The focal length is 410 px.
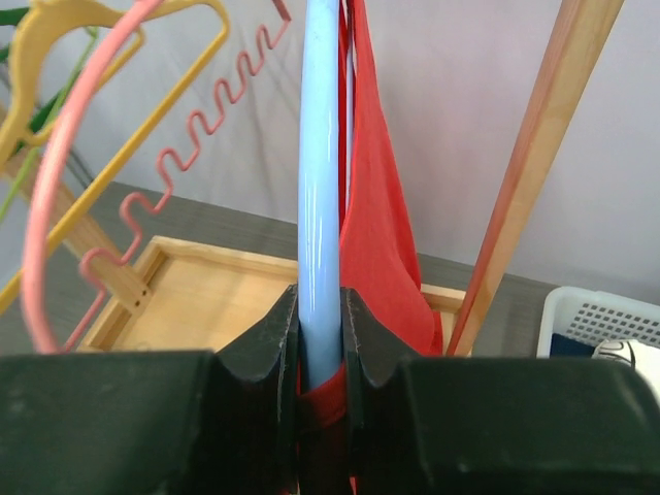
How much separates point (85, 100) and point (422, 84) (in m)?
0.379

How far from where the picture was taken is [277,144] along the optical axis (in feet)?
2.143

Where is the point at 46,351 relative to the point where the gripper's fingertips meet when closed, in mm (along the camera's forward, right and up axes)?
(85, -164, -43)

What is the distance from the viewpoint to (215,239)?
0.790m

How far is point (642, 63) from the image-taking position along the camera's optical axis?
0.390m

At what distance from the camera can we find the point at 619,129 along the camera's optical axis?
1.458 feet

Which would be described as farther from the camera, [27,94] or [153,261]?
[153,261]

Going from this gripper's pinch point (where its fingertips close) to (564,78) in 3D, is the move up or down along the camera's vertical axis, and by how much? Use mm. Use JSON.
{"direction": "up", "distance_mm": 106}

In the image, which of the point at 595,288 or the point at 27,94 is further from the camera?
the point at 595,288

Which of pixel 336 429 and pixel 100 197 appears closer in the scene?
pixel 336 429

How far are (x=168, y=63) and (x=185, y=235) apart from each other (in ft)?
1.066

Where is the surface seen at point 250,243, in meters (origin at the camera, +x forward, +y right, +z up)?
(0.776, -0.156, 0.006)

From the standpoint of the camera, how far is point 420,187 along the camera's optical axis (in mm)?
613

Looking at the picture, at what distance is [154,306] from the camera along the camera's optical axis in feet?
2.287

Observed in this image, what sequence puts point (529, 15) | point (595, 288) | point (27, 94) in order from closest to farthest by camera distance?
point (27, 94)
point (529, 15)
point (595, 288)

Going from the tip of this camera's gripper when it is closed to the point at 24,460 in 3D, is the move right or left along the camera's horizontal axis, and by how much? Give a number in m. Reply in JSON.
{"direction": "left", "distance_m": 0.019}

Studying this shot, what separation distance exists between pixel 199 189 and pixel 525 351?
66.7 cm

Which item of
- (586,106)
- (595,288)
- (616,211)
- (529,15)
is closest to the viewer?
(529,15)

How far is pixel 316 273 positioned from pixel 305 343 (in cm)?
1.8

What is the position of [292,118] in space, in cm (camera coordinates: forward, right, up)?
(60.2, -5.9, 19.2)

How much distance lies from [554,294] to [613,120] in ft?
0.757

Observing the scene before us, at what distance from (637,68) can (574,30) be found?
282 mm

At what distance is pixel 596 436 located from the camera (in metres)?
0.030

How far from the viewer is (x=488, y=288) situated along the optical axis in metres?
0.365

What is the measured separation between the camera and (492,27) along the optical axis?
1.355 ft

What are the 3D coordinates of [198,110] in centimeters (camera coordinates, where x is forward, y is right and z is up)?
(63.6, -21.0, 21.5)

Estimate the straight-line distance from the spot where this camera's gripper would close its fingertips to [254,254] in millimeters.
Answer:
560
